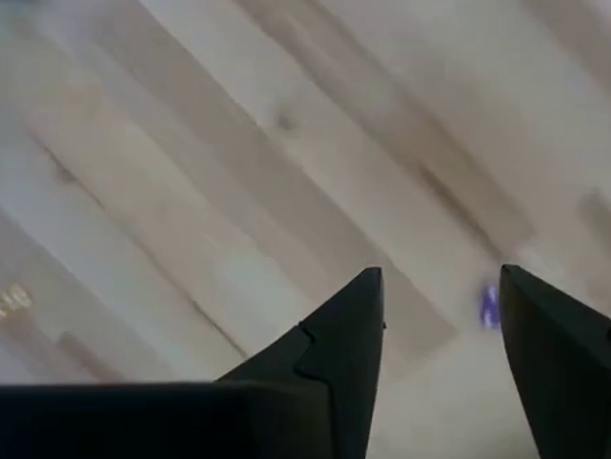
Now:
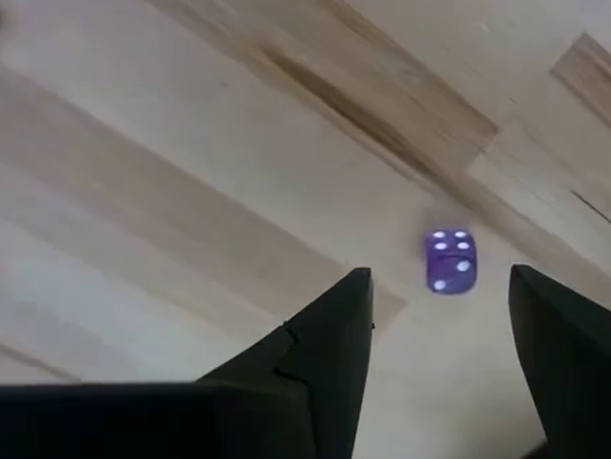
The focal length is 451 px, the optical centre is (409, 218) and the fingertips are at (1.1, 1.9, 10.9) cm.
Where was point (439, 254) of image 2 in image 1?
[492, 300]
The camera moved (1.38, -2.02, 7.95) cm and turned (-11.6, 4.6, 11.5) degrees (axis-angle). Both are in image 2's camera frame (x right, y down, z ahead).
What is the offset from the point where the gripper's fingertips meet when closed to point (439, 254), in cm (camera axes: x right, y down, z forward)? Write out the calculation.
Match in image 1: (492, 300)
Lens distortion: small
With the camera's turn undone = (492, 300) rotated by (11.6, -4.6, -11.5) degrees = (460, 194)
Shift in y = 194 - 254 = -60 px
Pixels from centre = 194 - 218 = -24 px
Depth = (focal length × move down - pixels from centre × move ahead) / shift = (451 × (-2.02) - (-24) × 7.95) / (-60) = (-911.02 - (-190.8)) / (-60) = -720.22 / (-60) = 12.0 cm
Right of the camera = (x - centre x) × depth / focal length = (439 - 409) × 12.0 / 451 = 0.8 cm
Down from the camera = (y - centre y) × depth / focal length = (254 - 218) × 12.0 / 451 = 1.0 cm
Offset = (right, down, depth) - fingertips = (0.8, 1.0, 12.0) - (1.1, 1.9, 10.9) = (-0.3, -0.9, 1.1) cm
If I closed now, would that point be between the fingertips? maybe
